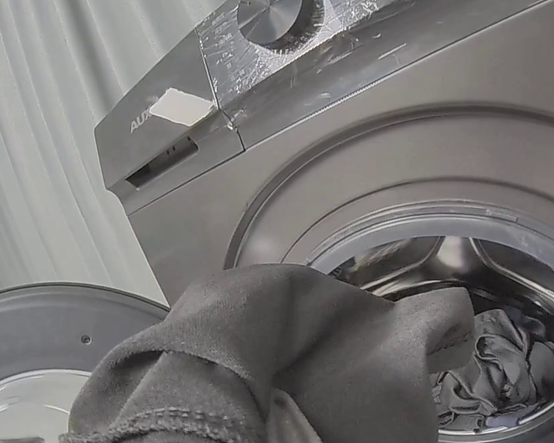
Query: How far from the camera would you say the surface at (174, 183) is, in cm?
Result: 35.1 cm
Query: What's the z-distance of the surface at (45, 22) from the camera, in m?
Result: 1.134 m
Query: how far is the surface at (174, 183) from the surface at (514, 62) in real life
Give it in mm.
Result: 309 mm
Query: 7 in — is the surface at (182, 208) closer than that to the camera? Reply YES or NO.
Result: NO
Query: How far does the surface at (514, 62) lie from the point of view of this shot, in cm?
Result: 17.8 cm
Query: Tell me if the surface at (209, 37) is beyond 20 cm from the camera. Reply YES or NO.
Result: YES
